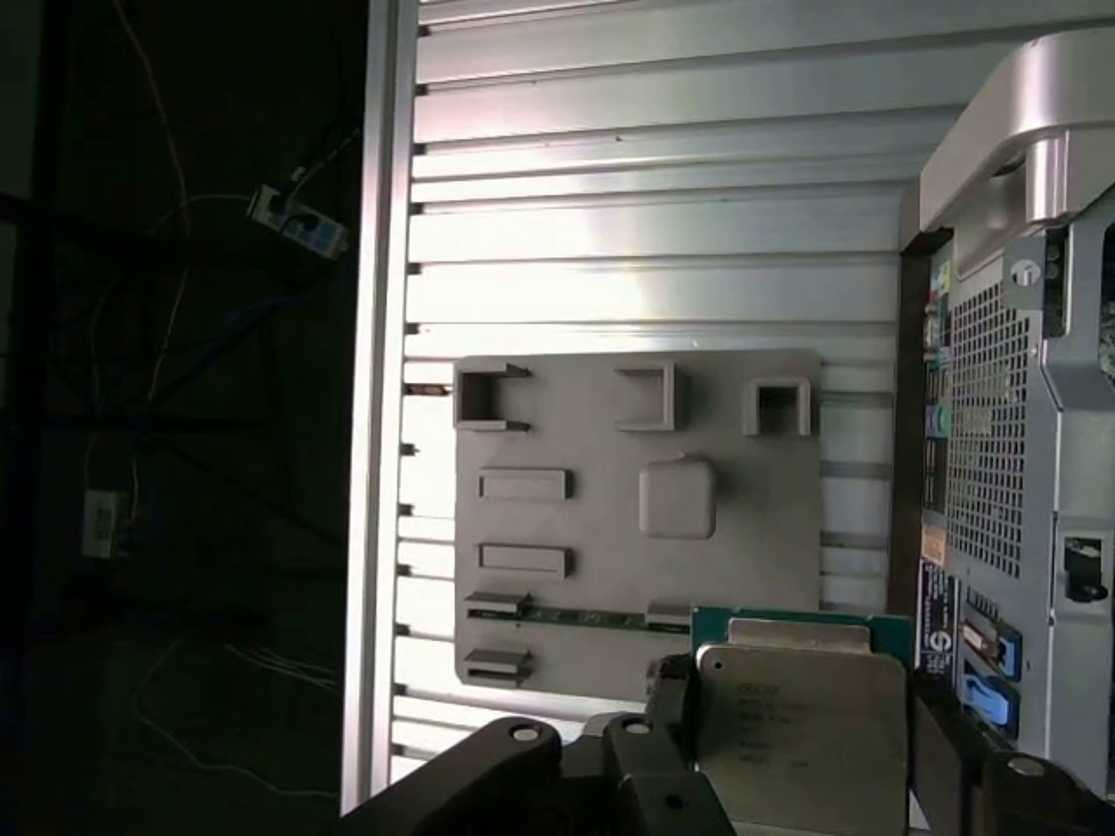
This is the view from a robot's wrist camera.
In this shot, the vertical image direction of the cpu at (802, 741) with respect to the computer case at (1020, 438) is down.
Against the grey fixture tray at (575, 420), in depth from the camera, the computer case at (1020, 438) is closer.
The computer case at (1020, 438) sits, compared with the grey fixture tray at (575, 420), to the right in the photo.
